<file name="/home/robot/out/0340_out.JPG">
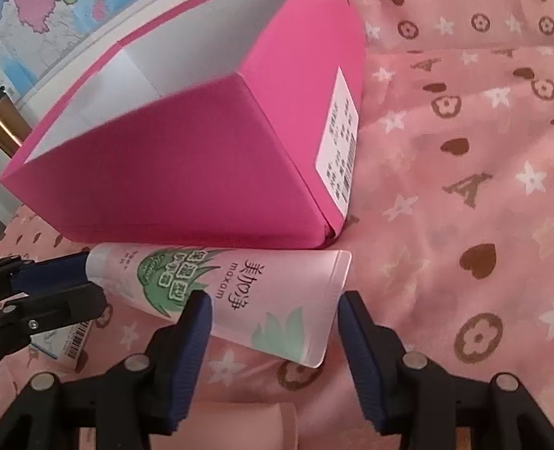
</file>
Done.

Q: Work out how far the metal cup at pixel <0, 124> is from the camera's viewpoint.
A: Estimated at 39.3 cm.
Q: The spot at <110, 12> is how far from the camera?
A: I'd estimate 34.0 cm.
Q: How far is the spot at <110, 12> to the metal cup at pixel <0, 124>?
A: It comes to 27.7 cm.
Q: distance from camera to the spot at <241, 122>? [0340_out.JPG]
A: That's 10.7 cm.
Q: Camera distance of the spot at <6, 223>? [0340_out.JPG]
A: Close to 110.7 cm.
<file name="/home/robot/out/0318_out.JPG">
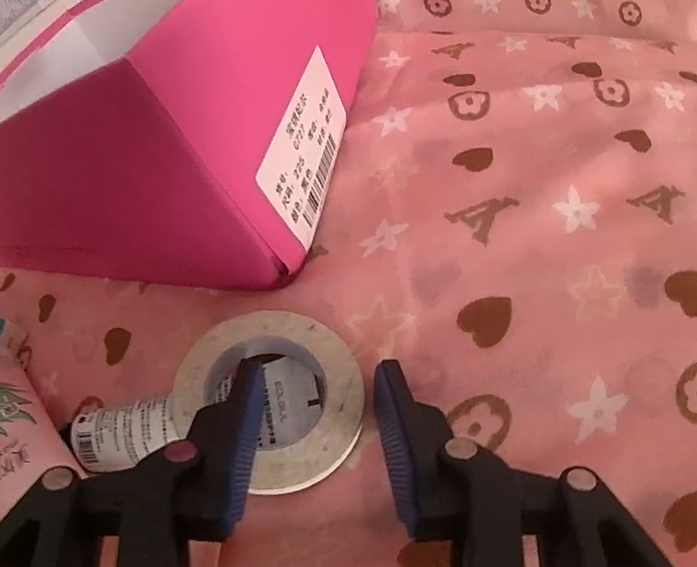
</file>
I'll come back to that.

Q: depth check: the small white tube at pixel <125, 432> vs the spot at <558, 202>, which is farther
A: The spot at <558, 202> is the farther one.
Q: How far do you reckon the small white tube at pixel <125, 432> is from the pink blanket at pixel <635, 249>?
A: roughly 19.1 cm
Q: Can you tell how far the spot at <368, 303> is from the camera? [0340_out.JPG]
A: Approximately 14.1 cm.
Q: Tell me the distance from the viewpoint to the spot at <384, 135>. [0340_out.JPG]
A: The depth is 19.8 cm.
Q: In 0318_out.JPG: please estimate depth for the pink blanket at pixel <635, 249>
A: The camera is 12.6 cm from the pink blanket at pixel <635, 249>.
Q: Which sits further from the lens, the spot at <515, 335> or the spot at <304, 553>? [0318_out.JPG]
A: The spot at <515, 335>, by depth.
